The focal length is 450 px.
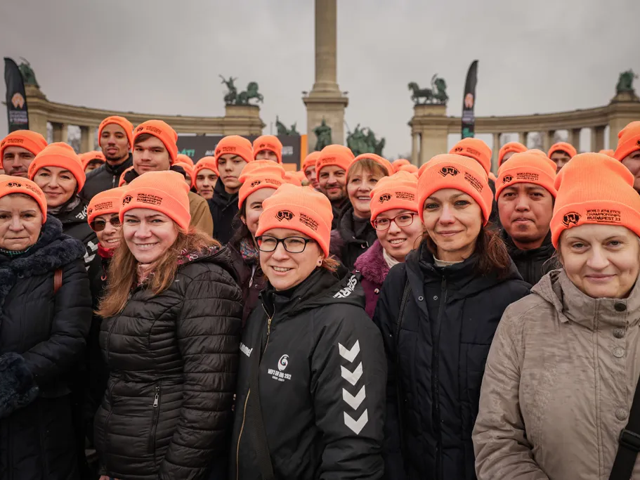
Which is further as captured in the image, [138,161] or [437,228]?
[138,161]

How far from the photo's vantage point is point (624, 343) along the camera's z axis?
1854 millimetres

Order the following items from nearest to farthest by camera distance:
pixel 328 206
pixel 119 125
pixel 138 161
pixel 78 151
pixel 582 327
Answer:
pixel 582 327 < pixel 328 206 < pixel 138 161 < pixel 119 125 < pixel 78 151

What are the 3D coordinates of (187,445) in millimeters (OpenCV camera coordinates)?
(-743, 1159, 2557)

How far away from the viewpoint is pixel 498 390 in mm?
2069

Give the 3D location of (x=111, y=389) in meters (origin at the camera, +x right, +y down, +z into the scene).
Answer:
(-1.28, 0.92, 2.80)

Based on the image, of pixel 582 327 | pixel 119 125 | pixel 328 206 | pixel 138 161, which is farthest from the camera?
pixel 119 125

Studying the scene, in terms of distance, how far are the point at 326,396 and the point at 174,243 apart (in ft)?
4.91

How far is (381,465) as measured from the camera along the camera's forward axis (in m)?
2.24

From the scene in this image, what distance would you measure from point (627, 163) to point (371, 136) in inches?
1081

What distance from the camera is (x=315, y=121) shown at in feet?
102

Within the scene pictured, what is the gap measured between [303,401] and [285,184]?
1.34 metres

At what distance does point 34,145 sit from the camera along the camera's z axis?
21.2 feet

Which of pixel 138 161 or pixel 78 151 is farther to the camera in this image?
pixel 78 151

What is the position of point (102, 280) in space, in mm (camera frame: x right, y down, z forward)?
(-1892, 355, 3980)

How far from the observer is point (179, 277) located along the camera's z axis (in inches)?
112

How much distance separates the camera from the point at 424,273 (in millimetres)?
2629

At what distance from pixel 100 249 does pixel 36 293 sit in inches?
38.1

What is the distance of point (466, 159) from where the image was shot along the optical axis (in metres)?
2.65

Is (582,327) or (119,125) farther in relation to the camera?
(119,125)

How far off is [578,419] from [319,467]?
126 cm

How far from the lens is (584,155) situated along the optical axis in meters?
2.22

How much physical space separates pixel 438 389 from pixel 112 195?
3354 mm
